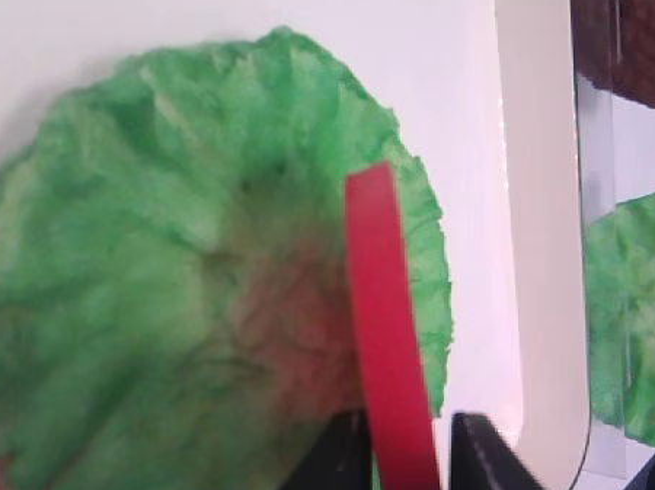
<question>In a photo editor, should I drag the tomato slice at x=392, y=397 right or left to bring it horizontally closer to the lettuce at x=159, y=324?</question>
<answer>Left.</answer>
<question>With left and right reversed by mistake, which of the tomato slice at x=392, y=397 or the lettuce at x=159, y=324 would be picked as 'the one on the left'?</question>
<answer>The tomato slice.</answer>
